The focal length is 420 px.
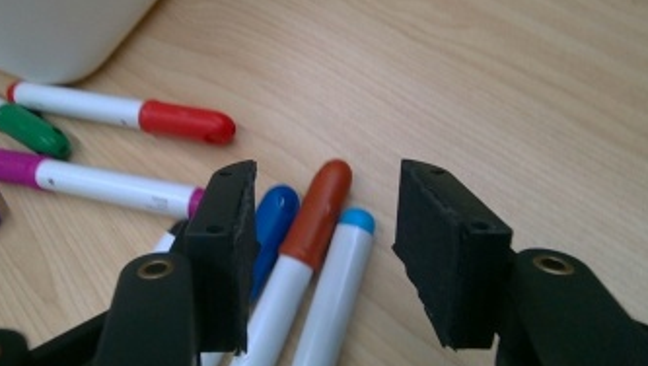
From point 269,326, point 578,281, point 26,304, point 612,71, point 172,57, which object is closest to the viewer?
point 578,281

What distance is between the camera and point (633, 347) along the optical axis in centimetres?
5.6

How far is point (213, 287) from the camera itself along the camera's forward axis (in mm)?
73

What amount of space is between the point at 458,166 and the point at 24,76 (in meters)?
0.220

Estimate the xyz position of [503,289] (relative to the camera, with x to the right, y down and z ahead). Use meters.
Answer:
(0.030, 0.018, 0.074)

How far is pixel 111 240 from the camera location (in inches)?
7.31

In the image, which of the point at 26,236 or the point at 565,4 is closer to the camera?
the point at 26,236

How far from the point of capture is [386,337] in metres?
0.161

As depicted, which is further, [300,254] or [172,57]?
[172,57]

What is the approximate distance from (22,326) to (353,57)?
196 millimetres

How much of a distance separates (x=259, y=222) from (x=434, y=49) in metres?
0.126

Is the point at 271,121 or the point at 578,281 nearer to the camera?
the point at 578,281

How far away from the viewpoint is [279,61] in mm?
222

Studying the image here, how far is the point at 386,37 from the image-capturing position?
22.2 centimetres

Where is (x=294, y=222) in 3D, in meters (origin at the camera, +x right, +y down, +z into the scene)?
(-0.012, 0.016, 0.169)

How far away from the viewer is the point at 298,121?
0.205 metres

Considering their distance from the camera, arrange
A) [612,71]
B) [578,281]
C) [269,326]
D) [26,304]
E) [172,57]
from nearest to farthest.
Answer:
1. [578,281]
2. [269,326]
3. [26,304]
4. [612,71]
5. [172,57]

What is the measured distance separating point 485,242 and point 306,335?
0.101m

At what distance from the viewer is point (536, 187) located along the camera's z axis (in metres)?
0.181

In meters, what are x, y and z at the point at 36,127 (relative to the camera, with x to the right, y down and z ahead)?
(-0.143, -0.027, 0.198)

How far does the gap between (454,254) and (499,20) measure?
0.612 feet

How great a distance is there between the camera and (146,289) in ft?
0.206
